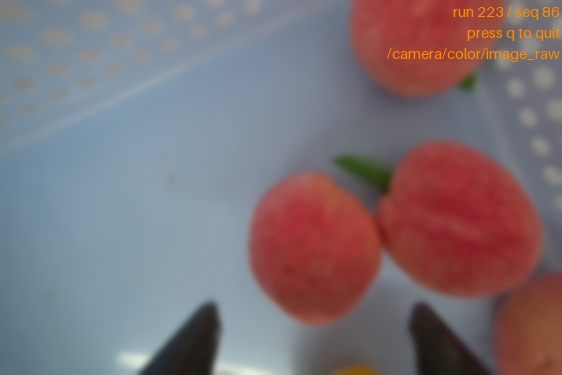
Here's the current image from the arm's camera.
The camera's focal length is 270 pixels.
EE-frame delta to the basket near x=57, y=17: 9 cm to the left, 9 cm up, 4 cm forward
